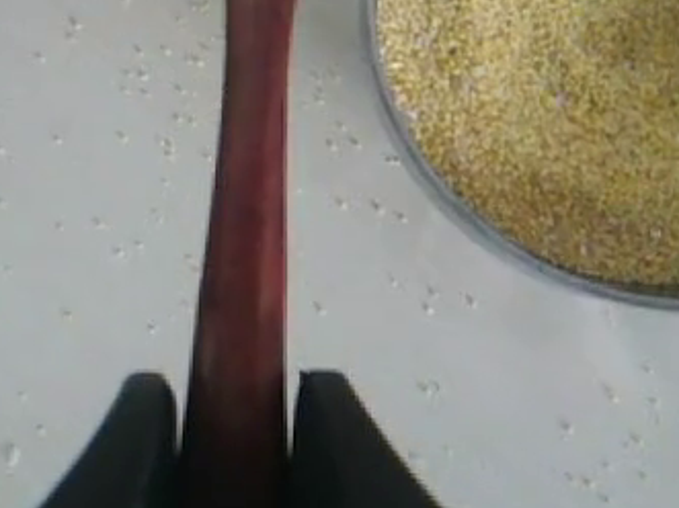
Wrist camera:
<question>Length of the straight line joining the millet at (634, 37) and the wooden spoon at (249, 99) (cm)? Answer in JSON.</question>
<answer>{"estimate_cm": 17.6}</answer>
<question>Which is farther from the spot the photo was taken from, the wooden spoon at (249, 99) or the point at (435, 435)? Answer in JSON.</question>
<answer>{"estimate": "point at (435, 435)"}</answer>
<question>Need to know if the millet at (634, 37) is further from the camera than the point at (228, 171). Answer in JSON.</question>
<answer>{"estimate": true}</answer>
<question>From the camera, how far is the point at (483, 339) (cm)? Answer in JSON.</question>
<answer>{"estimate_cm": 28.9}</answer>
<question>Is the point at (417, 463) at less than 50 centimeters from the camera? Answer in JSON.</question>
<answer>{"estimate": true}</answer>
